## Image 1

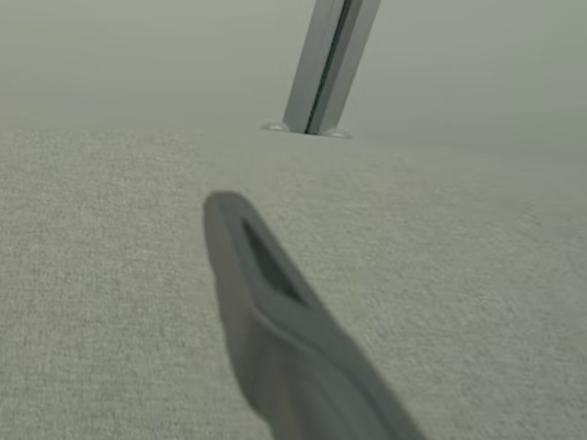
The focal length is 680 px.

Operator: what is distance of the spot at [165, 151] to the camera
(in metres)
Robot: 0.387 m.
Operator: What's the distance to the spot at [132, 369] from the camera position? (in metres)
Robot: 0.246 m.
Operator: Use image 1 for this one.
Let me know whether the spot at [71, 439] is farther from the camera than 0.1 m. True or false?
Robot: True.
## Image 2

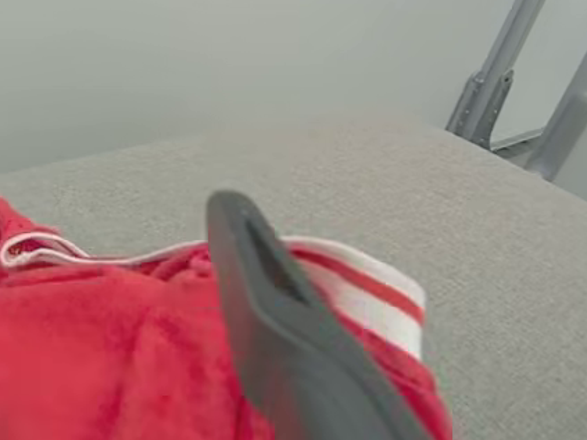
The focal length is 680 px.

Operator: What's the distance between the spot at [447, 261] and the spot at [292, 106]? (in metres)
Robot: 0.570 m.
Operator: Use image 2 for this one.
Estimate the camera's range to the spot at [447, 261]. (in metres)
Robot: 0.420 m.
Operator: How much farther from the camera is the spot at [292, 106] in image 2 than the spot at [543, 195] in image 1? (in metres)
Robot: 0.506 m.
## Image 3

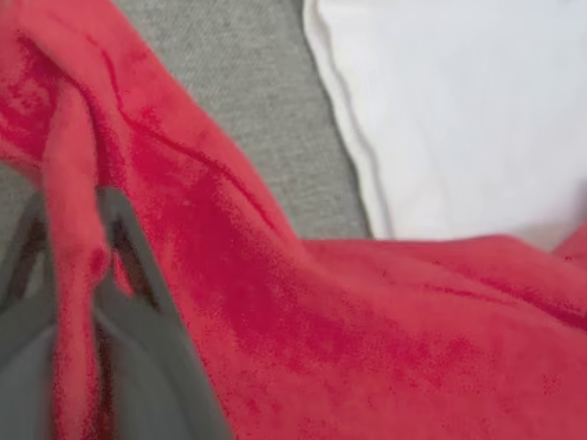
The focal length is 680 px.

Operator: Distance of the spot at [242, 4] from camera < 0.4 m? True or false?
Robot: True.
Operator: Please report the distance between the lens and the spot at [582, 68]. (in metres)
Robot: 0.193 m.
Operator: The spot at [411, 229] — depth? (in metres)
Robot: 0.149 m.
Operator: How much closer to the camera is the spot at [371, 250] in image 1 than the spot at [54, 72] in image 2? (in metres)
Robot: 0.310 m.
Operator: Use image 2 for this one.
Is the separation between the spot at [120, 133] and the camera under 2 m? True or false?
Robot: True.
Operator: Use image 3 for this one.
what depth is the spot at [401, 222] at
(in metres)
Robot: 0.149 m.
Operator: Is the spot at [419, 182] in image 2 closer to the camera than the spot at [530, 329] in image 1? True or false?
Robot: False.
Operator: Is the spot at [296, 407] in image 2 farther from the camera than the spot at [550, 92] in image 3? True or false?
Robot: False.
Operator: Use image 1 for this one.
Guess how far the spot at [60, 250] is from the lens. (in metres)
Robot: 0.288 m.
